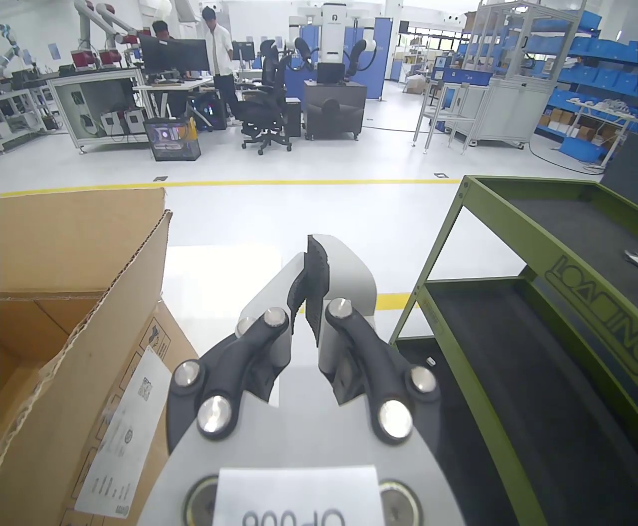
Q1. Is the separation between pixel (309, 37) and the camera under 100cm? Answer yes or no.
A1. no

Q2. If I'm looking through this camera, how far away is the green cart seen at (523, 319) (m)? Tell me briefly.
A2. The green cart seen at (523, 319) has a depth from the camera of 0.639m.

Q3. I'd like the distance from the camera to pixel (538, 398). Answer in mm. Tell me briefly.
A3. From the lens, pixel (538, 398) is about 477mm away.

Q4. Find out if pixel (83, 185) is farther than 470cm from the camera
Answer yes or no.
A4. no

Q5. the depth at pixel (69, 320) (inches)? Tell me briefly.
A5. The camera is separated from pixel (69, 320) by 12.0in.

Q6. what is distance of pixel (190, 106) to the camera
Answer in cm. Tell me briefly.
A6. In camera coordinates, pixel (190, 106) has a depth of 310.2cm.

